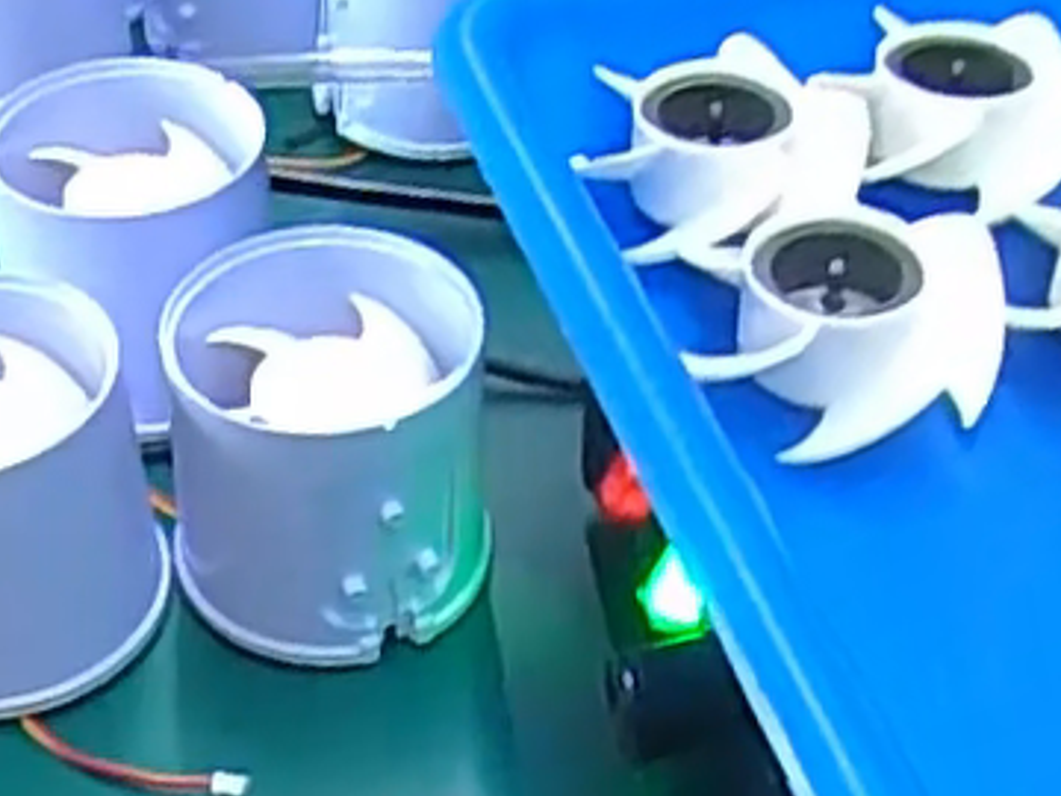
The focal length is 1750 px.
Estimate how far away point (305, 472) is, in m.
0.27
